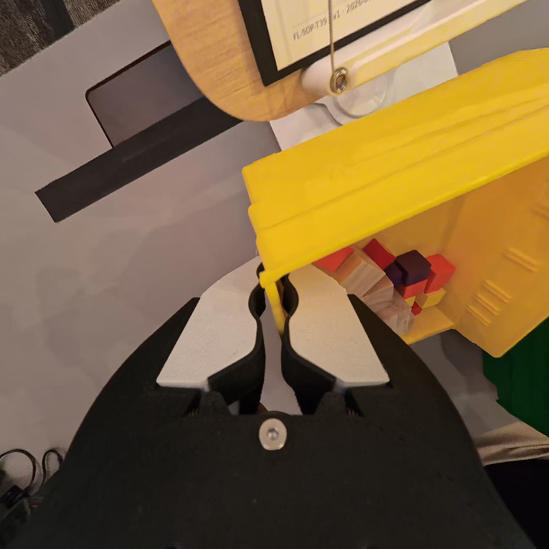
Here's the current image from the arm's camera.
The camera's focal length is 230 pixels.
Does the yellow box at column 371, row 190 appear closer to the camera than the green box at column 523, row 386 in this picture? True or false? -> True.
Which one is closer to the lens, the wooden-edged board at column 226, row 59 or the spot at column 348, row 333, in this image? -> spot at column 348, row 333
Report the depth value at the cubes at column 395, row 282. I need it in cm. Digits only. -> 23.3
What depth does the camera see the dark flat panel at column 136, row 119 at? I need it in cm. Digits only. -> 30.2
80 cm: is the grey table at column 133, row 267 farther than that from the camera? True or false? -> False.
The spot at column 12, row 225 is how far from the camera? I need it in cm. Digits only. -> 33.2
